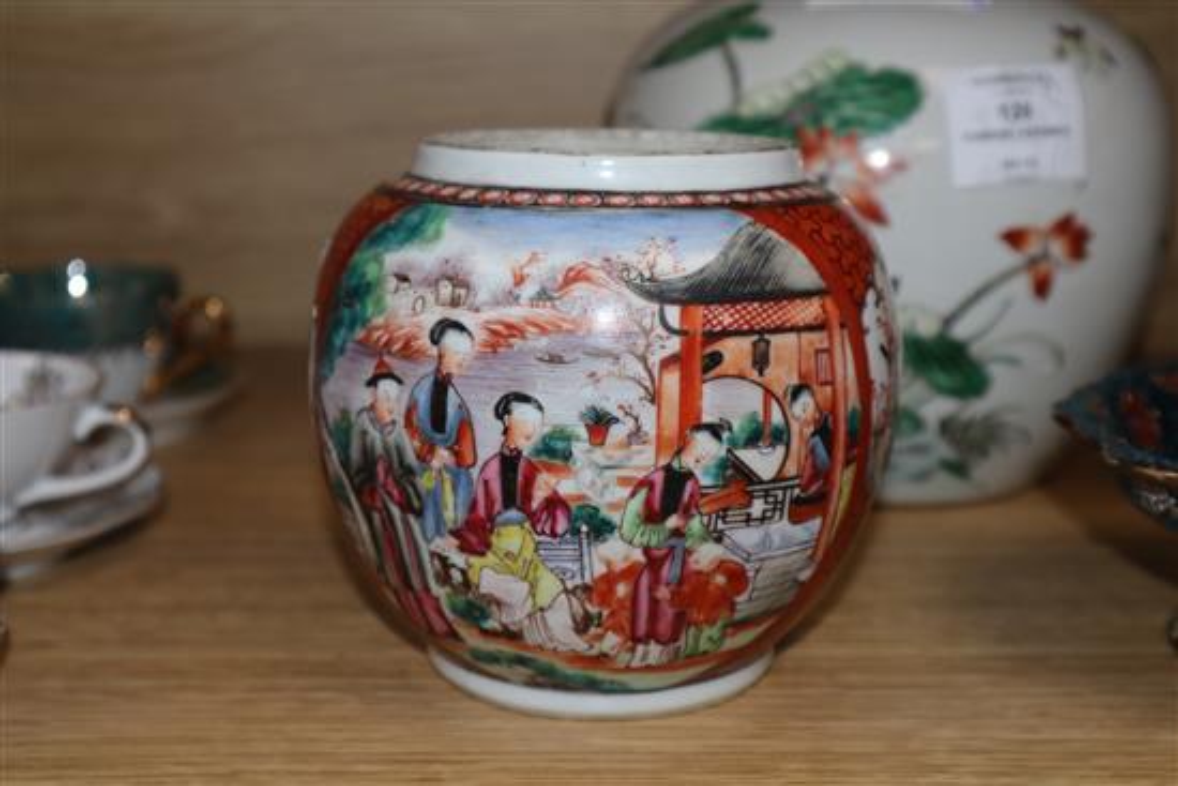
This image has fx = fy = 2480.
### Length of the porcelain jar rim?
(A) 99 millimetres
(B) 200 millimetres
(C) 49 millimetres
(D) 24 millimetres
A

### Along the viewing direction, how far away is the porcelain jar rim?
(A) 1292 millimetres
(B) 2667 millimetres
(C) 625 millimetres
C

